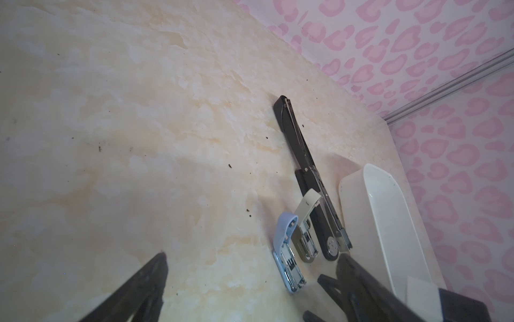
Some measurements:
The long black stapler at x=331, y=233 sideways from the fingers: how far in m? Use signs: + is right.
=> 0.138
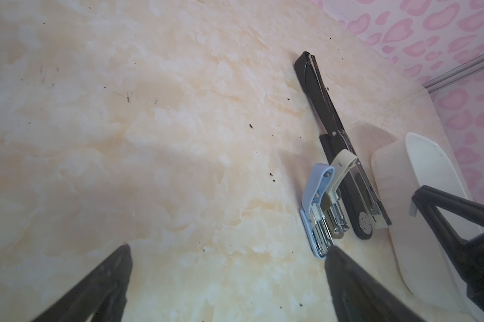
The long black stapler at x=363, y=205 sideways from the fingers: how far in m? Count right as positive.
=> 0.199
